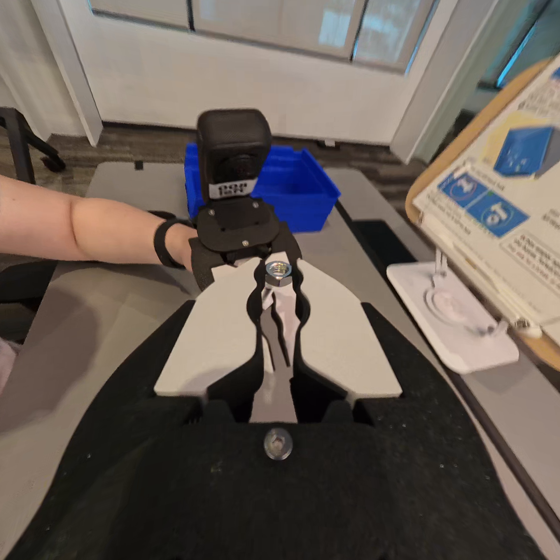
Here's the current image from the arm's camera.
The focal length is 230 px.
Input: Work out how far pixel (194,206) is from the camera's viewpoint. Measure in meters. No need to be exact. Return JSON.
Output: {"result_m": 0.4}
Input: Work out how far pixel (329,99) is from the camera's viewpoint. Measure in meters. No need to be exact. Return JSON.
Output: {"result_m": 2.6}
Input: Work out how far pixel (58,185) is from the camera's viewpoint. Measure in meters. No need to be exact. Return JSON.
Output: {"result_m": 1.6}
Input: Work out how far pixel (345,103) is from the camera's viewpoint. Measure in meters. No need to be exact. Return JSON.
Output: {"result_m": 2.7}
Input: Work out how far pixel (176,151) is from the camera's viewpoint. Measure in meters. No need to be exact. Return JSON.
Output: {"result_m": 2.2}
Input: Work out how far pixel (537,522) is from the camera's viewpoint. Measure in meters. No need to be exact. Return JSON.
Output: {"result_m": 0.3}
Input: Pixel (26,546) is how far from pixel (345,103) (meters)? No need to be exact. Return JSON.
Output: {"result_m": 3.4}
